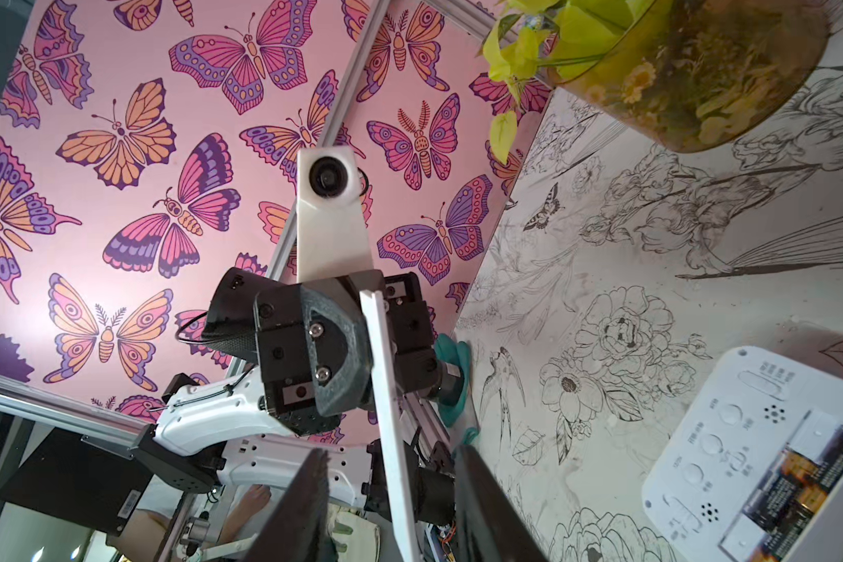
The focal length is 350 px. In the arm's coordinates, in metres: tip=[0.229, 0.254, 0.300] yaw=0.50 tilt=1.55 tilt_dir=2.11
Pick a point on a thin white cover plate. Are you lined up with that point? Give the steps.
Thin white cover plate: at (389, 395)
Spot straight below the gripper: right of the image
Error right in the image ≈ 0.000 m
Error up in the image ≈ 0.024 m
Image right, in the arm's axes = (cos(yaw), sin(yaw)) = (cos(0.50), sin(0.50)) = (0.878, 0.479)
Image up, in the arm's axes = (-sin(yaw), cos(yaw)) = (-0.479, 0.878)
Move = error right * image right + error up * image up = 0.000 * (0.878, 0.479) + 0.024 * (-0.479, 0.878) = (-0.011, 0.021) m
Goal = tip + move = (0.229, 0.254) + (-0.011, 0.021) = (0.218, 0.275) m
Distance to move = sqrt((-0.011)^2 + 0.021^2) = 0.024 m
Lined up (within 0.02 m)? 0.024 >= 0.02, so no
